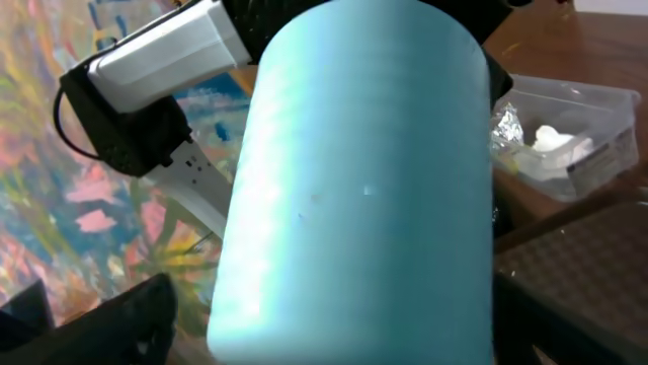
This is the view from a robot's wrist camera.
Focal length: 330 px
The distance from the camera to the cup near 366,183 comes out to 6.8 centimetres.
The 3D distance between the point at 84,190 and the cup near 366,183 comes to 134.7 centimetres.
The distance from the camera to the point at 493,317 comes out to 8.7 centimetres.
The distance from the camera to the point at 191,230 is 121.8 centimetres.
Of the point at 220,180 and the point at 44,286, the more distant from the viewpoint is the point at 44,286.
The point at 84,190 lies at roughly 112.9 centimetres from the camera.
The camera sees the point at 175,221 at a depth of 119.6 centimetres.
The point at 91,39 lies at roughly 90.7 centimetres from the camera.
